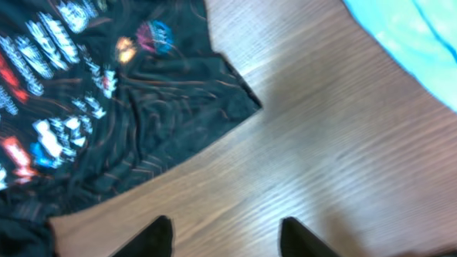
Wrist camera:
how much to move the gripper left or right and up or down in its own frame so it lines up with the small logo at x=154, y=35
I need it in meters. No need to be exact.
0.09 m to the left, 0.06 m up.
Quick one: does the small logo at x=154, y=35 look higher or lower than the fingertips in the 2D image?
Higher.
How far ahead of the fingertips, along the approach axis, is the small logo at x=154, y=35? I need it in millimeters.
Approx. 273 mm.
